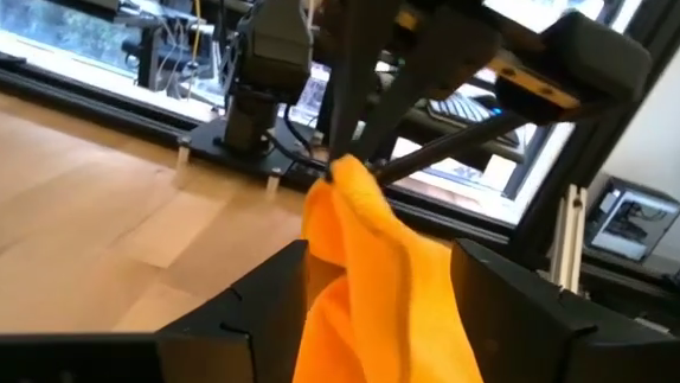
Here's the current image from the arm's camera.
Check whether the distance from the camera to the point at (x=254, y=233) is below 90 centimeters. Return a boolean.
true
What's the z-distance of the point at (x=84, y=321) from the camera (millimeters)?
224 millimeters
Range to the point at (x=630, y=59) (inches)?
6.0 inches
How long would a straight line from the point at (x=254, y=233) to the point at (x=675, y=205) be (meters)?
3.275 meters
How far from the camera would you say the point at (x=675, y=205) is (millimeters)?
2595 millimeters
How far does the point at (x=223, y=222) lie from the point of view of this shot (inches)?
14.1 inches
